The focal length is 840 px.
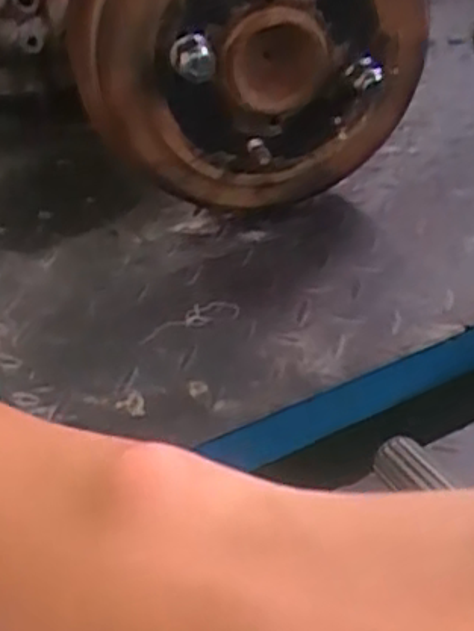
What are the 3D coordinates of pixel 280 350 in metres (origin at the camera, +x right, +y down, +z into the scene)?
(0.026, 0.020, 0.492)

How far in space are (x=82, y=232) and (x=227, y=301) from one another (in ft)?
0.484

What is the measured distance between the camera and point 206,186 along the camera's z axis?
1.866 feet

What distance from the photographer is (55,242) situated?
608mm

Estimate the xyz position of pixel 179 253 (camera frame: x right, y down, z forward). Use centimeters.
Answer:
(-4.0, -4.3, 58.5)

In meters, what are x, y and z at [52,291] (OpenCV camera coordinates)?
(-0.123, -0.016, 0.563)

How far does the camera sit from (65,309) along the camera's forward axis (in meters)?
0.538

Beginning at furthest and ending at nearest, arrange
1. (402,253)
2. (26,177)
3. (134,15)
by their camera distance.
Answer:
(26,177), (402,253), (134,15)

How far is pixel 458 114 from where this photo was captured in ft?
2.363

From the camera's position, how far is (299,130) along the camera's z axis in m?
0.557

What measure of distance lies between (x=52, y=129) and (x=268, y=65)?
0.861 feet

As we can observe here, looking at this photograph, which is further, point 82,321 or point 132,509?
point 82,321

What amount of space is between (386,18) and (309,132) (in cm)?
8.5

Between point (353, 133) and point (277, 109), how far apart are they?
5.9cm

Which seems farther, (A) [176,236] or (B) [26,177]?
(B) [26,177]

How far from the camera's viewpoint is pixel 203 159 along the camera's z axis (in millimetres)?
555

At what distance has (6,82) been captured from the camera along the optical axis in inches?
32.83

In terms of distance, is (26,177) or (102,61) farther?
(26,177)

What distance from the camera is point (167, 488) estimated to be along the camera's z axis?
6.72 inches

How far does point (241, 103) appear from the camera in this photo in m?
0.524

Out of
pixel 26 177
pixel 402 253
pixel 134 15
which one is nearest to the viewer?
pixel 134 15

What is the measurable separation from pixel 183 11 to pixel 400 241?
205mm

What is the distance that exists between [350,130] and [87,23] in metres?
0.185
